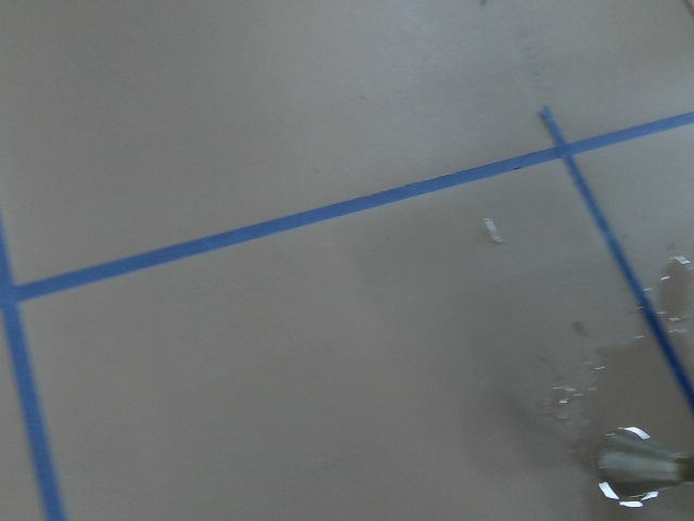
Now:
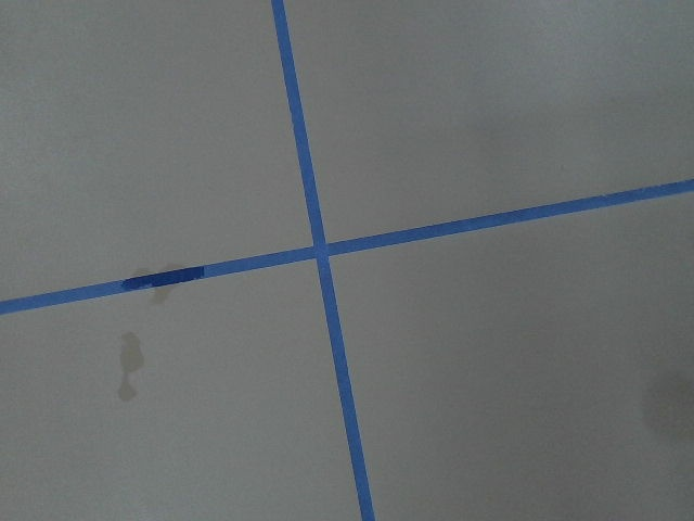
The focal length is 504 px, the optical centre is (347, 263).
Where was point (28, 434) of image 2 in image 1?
out of view
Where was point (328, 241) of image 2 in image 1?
[17, 282]
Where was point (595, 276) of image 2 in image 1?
[376, 287]
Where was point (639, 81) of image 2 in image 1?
[393, 78]
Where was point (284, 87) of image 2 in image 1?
out of view
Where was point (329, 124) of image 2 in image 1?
[22, 139]
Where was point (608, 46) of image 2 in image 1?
[355, 45]
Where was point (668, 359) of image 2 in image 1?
[478, 376]
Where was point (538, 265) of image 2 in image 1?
[305, 282]
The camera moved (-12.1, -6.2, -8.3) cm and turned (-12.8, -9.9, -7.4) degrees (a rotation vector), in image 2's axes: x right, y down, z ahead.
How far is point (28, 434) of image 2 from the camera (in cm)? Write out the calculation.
Same point in image 1: out of view, so can't triangulate
Depth by eye ≈ 38.6 cm
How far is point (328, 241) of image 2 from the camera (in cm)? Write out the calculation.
Same point in image 1: (17, 282)
Lens distortion: small
Without the rotation = (17, 282) rotated by (12.8, 9.9, 7.4) degrees = (131, 137)
Shift in x = 131 - 328 = -197 px
Pixels from centre = 131 - 347 = -216 px
Depth = (focal length * move right - pixels from centre * move ahead) / shift = (504 * (-12.1) - (-216) * (-8.3)) / (-197) = (-6098.4 - 1792.8) / (-197) = -7891.2 / (-197) = 40.1 cm
